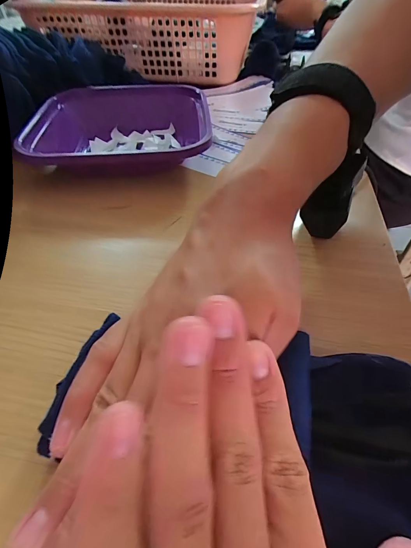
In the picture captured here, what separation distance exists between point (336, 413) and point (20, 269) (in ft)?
0.73

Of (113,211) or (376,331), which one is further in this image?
(113,211)

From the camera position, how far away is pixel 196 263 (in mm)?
145

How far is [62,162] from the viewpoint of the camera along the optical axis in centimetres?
26.5

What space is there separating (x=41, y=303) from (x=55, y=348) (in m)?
0.04

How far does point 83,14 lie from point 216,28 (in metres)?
0.19

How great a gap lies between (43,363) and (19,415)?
0.093ft

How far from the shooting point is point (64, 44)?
1.262 feet

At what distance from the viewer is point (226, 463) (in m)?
0.09

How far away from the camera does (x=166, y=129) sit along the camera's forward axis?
14.97 inches

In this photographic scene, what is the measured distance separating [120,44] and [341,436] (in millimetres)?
563

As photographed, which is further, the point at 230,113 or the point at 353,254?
the point at 230,113

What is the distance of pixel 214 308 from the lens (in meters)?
0.10

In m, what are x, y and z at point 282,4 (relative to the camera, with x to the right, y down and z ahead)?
(0.148, -0.521, 0.580)

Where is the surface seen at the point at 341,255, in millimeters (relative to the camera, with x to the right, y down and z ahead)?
(105, -15, 233)

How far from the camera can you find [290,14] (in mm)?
600

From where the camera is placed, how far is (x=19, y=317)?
0.19 meters

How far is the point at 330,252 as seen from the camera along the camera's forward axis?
235 millimetres

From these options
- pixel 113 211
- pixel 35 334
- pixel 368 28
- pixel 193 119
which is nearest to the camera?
pixel 35 334

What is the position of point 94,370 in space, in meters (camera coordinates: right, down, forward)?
(-0.049, 0.043, 0.133)

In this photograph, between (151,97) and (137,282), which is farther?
(151,97)

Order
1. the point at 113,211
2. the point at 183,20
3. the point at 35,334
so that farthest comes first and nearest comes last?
the point at 183,20, the point at 113,211, the point at 35,334
